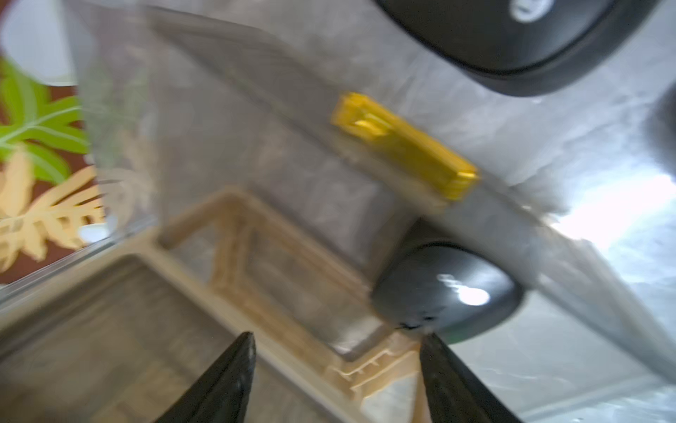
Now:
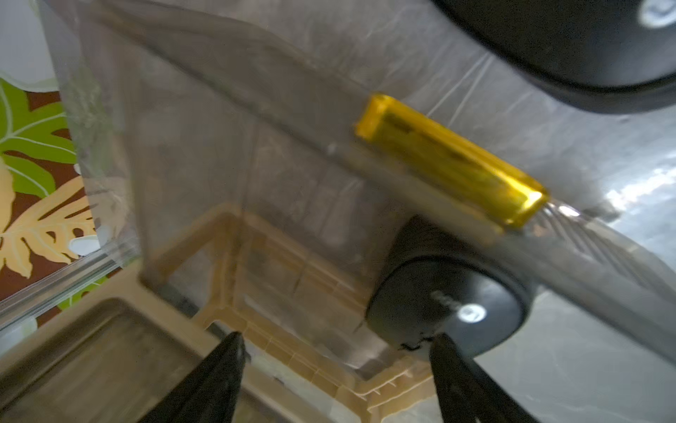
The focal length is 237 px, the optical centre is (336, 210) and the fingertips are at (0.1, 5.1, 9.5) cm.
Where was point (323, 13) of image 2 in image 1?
[296, 13]
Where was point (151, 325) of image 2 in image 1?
[164, 281]
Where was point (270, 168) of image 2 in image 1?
[268, 155]
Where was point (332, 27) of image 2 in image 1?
[304, 26]
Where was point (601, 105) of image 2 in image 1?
[513, 88]
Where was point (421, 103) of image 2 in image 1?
[380, 90]
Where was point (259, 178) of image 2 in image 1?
[259, 164]
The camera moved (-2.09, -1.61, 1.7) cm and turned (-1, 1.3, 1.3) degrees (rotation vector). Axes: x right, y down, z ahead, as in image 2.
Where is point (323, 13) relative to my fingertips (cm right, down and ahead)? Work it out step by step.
Same point in image 1: (296, 13)
Lens distortion: small
With the camera's turn undone = (296, 13) rotated by (1, -1.3, -1.3) degrees = (285, 6)
Disparity in x = 285 - 323 = -38 px
Pixels from centre = 285 - 336 = -51 px
Depth = (focal length × move right - pixels from centre × move ahead) / disparity = (237 × (-2.09) - (-51) × 1.7) / (-38) = (-495.33 - (-86.7)) / (-38) = -408.63 / (-38) = 10.8 cm
Right of the camera ≈ -0.6 cm
Down from the camera ≈ -8.4 cm
Offset = (right, down, depth) - fingertips = (-0.6, -8.4, 10.8) - (0.1, 5.1, 9.5) = (-0.7, -13.5, 1.3) cm
If I closed now, would that point be between the fingertips? no
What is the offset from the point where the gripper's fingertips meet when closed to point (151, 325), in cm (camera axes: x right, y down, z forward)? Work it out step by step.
Same point in image 1: (164, 281)
Lens distortion: small
With the camera's turn undone = (164, 281) rotated by (1, -1.3, -1.3) degrees = (158, 282)
Disparity in y = 282 - 325 = -43 px
Pixels from centre = 282 - 210 = 72 px
Depth = (focal length × move down - pixels from centre × move ahead) / disparity = (237 × (-1.61) - 72 × 1.7) / (-43) = (-381.57 - 122.4) / (-43) = -503.97 / (-43) = 11.7 cm
Right of the camera ≈ -9.2 cm
Down from the camera ≈ 5.3 cm
Offset = (right, down, depth) - fingertips = (-9.2, 5.3, 11.7) - (0.1, 5.1, 9.5) = (-9.3, 0.2, 2.2) cm
If I closed now, would that point be between the fingertips? no
